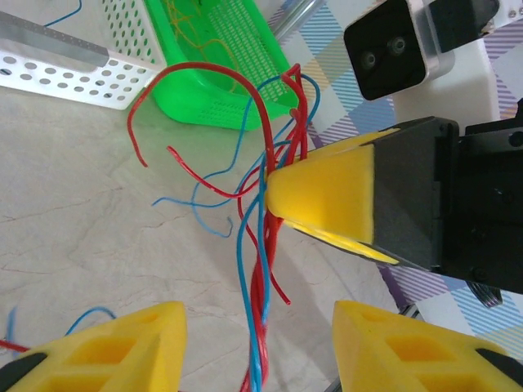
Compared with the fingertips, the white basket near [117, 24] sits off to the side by 171 mm left.
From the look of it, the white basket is 390 mm from the camera.
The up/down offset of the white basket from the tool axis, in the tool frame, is 91 mm up.
